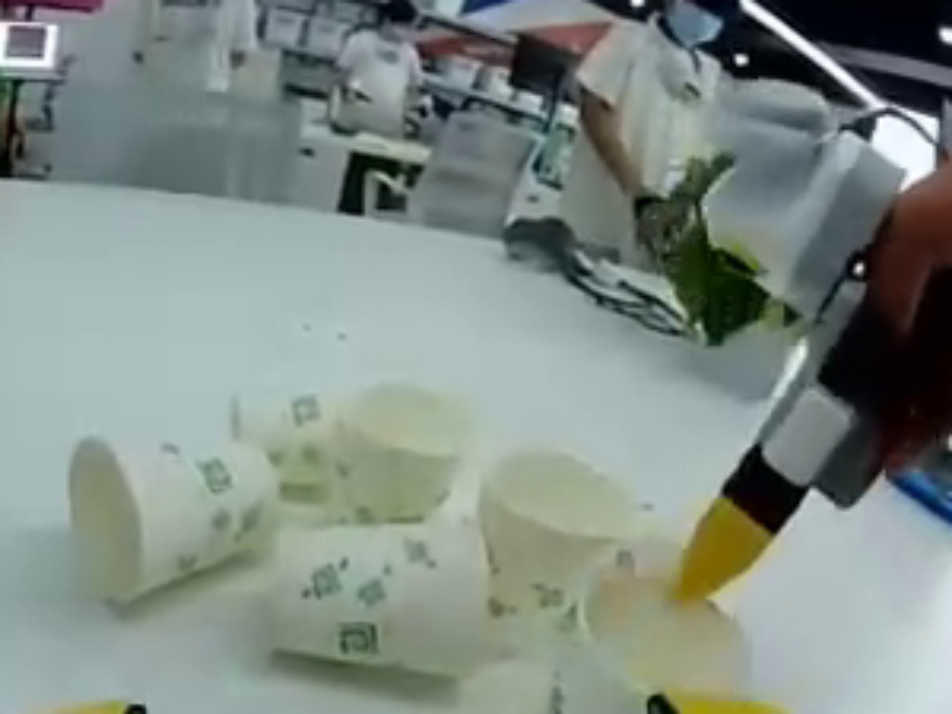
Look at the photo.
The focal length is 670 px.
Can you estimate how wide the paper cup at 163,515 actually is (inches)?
approximately 2.3 in
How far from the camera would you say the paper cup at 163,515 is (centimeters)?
approximately 27.0 cm
